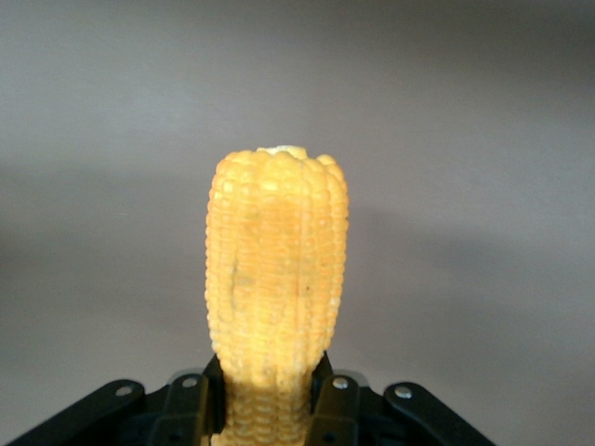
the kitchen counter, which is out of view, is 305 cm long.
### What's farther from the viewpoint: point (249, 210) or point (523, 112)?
point (523, 112)

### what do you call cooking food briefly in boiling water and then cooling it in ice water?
blanching

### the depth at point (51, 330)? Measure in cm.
around 41.3 cm

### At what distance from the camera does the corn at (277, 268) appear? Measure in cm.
around 11.7 cm

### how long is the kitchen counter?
the kitchen counter is 305 cm long.

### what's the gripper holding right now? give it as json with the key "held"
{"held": "corn cob"}

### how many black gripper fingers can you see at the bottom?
there are two black gripper fingers.

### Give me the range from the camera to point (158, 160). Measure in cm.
around 37.5 cm

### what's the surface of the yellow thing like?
it's bumpy, with lots of small kernels packed in rows.

